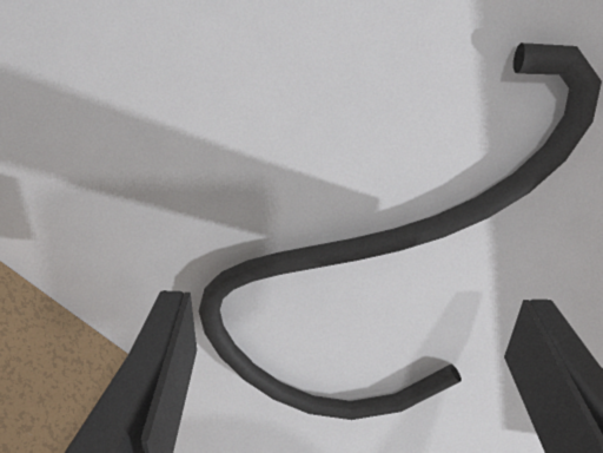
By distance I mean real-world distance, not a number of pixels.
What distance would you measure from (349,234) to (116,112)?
6.8cm

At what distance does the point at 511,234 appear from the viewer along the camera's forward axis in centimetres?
14.3

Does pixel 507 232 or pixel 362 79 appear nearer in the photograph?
pixel 362 79

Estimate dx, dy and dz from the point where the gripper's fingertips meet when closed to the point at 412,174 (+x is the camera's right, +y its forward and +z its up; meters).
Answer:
(0.016, 0.006, 0.038)

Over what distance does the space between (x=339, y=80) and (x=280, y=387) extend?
4.17 inches

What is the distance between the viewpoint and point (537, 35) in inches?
4.47

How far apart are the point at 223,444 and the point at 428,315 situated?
0.329 ft

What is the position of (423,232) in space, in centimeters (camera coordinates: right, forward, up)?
(3.2, 13.7, -0.2)

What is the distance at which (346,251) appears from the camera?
0.14 metres

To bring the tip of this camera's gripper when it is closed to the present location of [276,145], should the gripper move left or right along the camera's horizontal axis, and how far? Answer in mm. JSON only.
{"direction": "left", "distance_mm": 19}

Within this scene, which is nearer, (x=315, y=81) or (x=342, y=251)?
(x=315, y=81)

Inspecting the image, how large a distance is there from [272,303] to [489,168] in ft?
0.24

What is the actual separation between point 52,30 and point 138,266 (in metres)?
0.07

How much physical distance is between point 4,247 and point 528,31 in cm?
15.0

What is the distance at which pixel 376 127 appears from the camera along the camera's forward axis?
12.7 centimetres

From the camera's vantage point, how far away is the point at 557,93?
0.396 feet

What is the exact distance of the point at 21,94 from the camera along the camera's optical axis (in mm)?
126

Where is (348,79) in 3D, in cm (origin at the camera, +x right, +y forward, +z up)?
(1.1, 12.1, 3.4)

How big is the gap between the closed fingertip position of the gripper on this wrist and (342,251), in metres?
0.02

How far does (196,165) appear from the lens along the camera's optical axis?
135 millimetres

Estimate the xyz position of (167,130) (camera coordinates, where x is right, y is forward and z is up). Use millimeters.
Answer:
(-33, 130, 24)

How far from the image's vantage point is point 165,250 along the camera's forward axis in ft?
0.49

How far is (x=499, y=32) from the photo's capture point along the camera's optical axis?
0.11 meters
